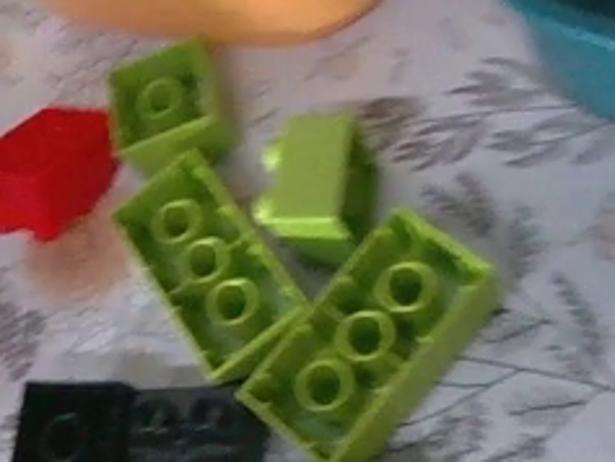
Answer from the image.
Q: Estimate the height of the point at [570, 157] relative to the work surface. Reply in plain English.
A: Measured up from the work surface, the point at [570, 157] is at 0 millimeters.
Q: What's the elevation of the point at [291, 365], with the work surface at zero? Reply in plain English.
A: Measured up from the work surface, the point at [291, 365] is at 19 millimeters.
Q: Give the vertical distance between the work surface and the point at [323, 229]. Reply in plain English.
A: The point at [323, 229] is 27 millimeters above the work surface.
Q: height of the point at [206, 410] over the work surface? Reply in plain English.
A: Relative to the work surface, the height of the point at [206, 410] is 21 millimeters.
